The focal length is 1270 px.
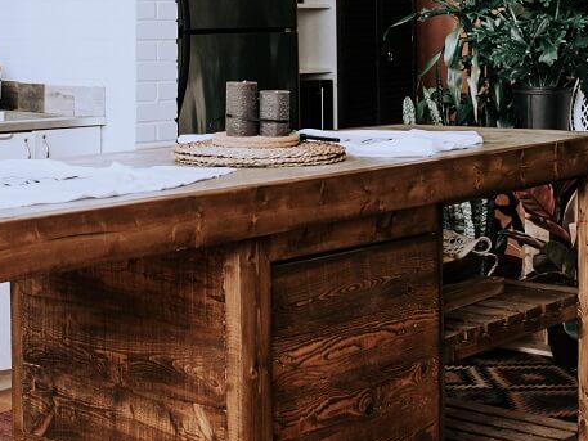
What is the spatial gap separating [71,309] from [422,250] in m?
0.82

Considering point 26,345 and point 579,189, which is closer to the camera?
point 26,345

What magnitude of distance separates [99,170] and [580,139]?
1.42 metres

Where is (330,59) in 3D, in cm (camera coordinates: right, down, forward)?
(17, -75, 598)

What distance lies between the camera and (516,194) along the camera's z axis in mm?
4881

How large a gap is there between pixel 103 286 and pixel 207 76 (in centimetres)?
253

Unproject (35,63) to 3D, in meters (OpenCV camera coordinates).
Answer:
(-0.99, -0.60, 4.82)

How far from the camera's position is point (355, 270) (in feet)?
8.92

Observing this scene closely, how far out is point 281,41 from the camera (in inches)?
211

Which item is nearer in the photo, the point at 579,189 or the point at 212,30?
the point at 579,189

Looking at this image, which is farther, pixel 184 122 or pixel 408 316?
pixel 184 122

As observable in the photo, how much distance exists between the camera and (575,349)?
4.66 metres

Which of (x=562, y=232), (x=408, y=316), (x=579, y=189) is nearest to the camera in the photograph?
(x=408, y=316)

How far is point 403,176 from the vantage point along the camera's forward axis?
274cm

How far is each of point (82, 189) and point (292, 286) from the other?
0.55 m

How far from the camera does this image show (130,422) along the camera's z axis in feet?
8.30

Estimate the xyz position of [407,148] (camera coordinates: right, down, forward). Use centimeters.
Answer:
(25, -17, 296)

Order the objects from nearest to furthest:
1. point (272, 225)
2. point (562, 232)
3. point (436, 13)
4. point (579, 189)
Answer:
point (272, 225) → point (579, 189) → point (562, 232) → point (436, 13)

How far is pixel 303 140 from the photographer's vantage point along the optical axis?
2.81 meters

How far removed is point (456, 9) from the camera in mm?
5372

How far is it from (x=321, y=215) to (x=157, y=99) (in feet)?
7.22

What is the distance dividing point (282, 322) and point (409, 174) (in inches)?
18.1

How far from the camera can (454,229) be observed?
4680 millimetres
